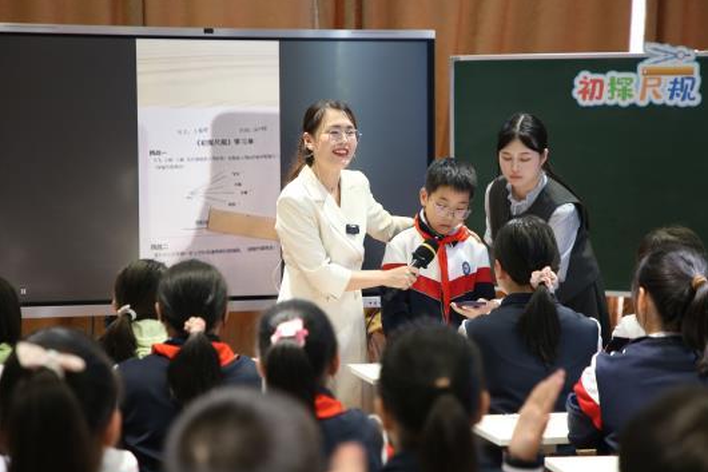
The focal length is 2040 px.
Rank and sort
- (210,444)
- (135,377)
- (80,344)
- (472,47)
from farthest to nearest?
(472,47), (135,377), (80,344), (210,444)

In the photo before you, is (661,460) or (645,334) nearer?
(661,460)

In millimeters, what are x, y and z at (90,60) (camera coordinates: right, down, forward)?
(-1120, -743, 8651)

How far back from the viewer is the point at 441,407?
340 cm

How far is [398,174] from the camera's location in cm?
921

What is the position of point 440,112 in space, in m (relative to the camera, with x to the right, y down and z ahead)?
(0.45, -0.64, 10.55)

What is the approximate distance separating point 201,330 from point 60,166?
3.45 m

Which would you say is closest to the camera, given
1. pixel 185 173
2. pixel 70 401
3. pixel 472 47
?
pixel 70 401

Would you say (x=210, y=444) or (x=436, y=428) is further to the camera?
(x=436, y=428)

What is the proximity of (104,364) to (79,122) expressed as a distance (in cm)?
489

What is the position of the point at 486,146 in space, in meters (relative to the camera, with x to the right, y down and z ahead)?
(0.63, -0.43, 9.69)

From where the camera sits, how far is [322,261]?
7703 mm

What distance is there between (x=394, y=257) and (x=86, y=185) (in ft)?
5.30

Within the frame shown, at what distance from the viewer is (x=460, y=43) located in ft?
34.8

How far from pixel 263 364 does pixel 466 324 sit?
173cm

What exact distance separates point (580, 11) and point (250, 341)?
244 cm

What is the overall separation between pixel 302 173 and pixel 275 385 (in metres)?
3.49

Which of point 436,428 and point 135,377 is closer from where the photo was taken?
point 436,428

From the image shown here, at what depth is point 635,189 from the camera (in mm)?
9647

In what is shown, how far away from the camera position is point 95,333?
9.74 m

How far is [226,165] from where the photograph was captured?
8.99 meters

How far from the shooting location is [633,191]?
31.7ft

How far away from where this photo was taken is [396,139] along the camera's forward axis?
362 inches
